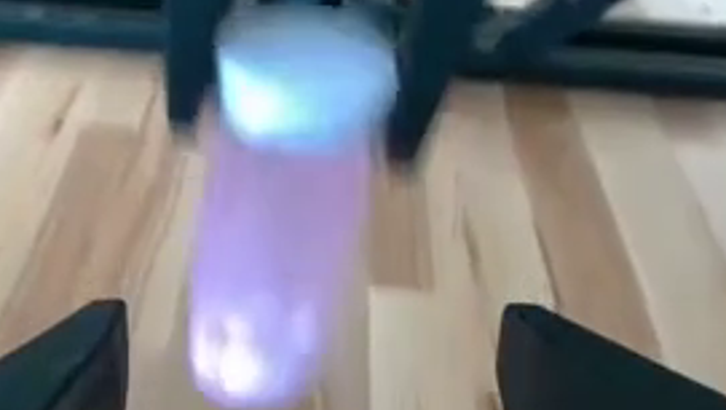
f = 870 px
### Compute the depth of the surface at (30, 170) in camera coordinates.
about 44.9 centimetres

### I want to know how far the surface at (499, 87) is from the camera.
about 57.4 centimetres

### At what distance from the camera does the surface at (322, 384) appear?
about 36.2 centimetres

